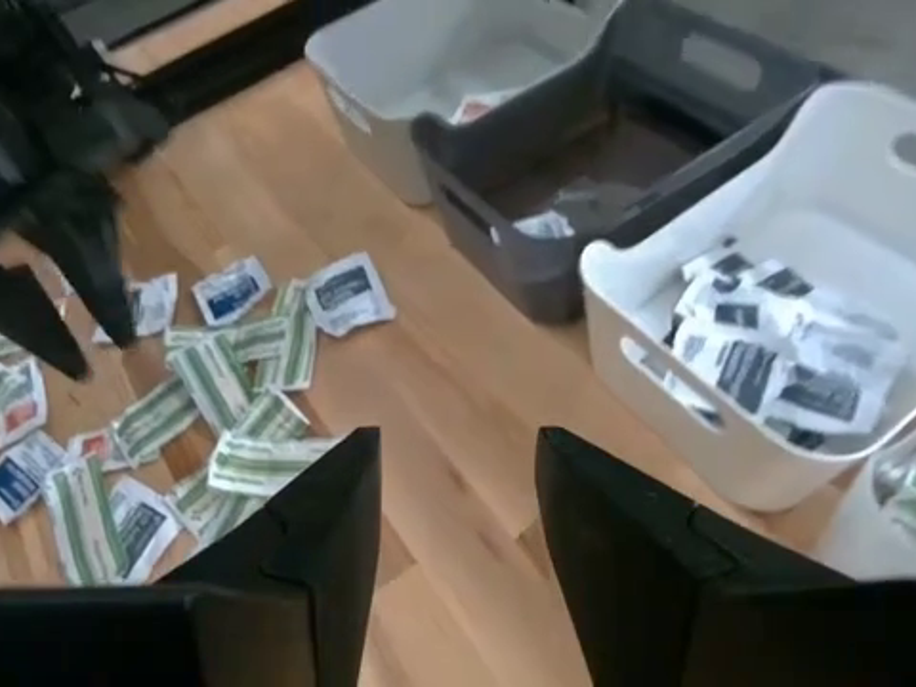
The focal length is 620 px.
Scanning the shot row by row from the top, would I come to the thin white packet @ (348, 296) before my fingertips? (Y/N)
Y
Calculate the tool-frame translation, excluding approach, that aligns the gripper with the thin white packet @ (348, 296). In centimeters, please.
5 cm left; 6 cm down
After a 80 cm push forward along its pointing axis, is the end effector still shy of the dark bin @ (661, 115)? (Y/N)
N
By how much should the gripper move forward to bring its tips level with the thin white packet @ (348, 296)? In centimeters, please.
29 cm
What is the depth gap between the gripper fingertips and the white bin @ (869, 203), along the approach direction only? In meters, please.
0.25 m
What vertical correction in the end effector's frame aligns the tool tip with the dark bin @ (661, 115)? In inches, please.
2 in up
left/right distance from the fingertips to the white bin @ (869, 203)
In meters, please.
0.25 m right
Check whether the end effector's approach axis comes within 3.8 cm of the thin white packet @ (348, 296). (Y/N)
N
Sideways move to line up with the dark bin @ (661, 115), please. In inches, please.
7 in right
